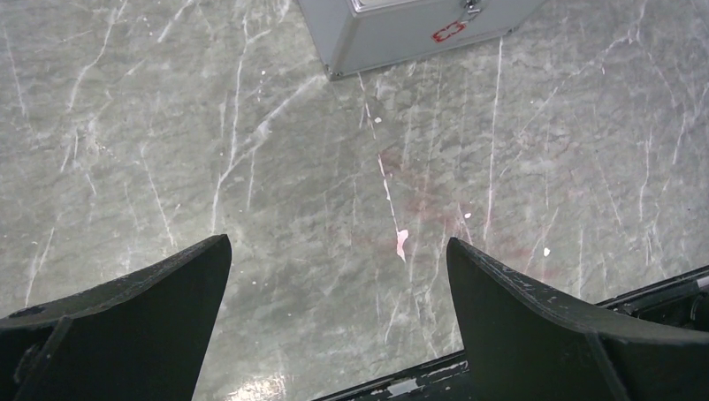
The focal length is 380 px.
Point column 380, row 279 is at a depth of 38.3cm.
Seen from the camera, point column 346, row 333 lies at a depth of 36.6cm.
Of point column 370, row 114 and point column 43, row 329, the camera is farther from point column 370, row 114.
Point column 649, row 308 lies at roughly 45.0cm from the camera.
Measured from the camera, point column 420, row 169 is 41.3cm away.
The distance from the camera to point column 576, row 183 is 46.2cm.
Going straight from point column 43, row 329 to point column 370, row 114 covers 37.3cm.
